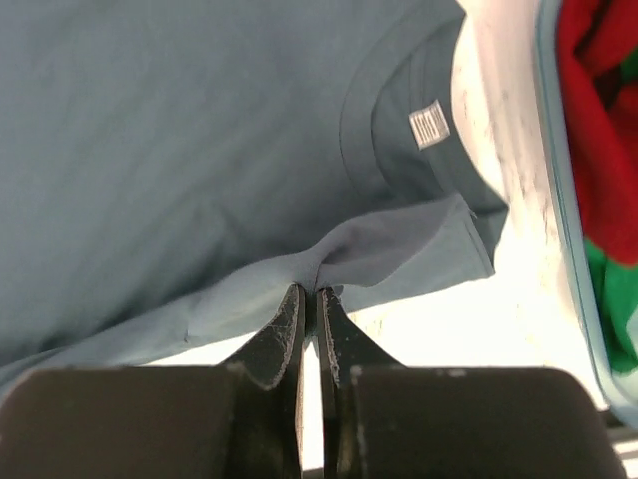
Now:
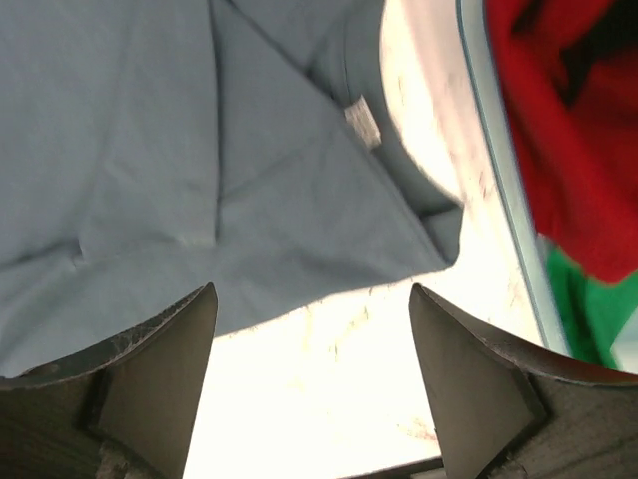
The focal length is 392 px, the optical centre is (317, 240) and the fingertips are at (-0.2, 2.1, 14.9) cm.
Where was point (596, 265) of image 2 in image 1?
[617, 249]
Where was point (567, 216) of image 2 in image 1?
[596, 207]
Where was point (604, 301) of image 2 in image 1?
[620, 286]
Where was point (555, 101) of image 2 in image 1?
[603, 114]
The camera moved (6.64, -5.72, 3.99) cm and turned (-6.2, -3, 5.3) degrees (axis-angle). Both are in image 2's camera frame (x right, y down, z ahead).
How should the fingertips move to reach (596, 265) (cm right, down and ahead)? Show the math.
Match in image 1: (617, 249)
Lens distortion: small
With the camera's turn undone = (617, 249) rotated by (6.2, 3, -5.3) degrees = (651, 176)
Shift in y = 176 − 265 = -89 px
Pixels from centre = 176 − 240 = -64 px
Depth = (focal length × move down − pixels from centre × move ahead) / shift = (392 × (-5.72) − (-64) × 3.99) / (-89) = (-2242.24 − (-255.36)) / (-89) = -1986.88 / (-89) = 22.3 cm
Right of the camera ≈ 16.1 cm
Down from the camera ≈ 1.4 cm
From the fingertips = (right, down, depth) − fingertips = (16.1, 1.4, 22.3) − (-0.2, 2.1, 14.9) = (16.3, -0.7, 7.4) cm
Between the fingers? no
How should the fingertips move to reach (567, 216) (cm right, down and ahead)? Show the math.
Match in image 1: (596, 207)
Lens distortion: small
With the camera's turn undone = (596, 207) rotated by (6.2, 3, -5.3) degrees = (627, 133)
Shift in y = 133 − 216 = -83 px
Pixels from centre = 133 − 240 = -107 px
Depth = (focal length × move down − pixels from centre × move ahead) / shift = (392 × (-5.72) − (-107) × 3.99) / (-83) = (-2242.24 − (-426.93)) / (-83) = -1815.31 / (-83) = 21.9 cm
Right of the camera ≈ 14.2 cm
Down from the camera ≈ -1.4 cm
From the fingertips = (right, down, depth) − fingertips = (14.2, -1.4, 21.9) − (-0.2, 2.1, 14.9) = (14.4, -3.5, 7.0) cm
Between the fingers? no
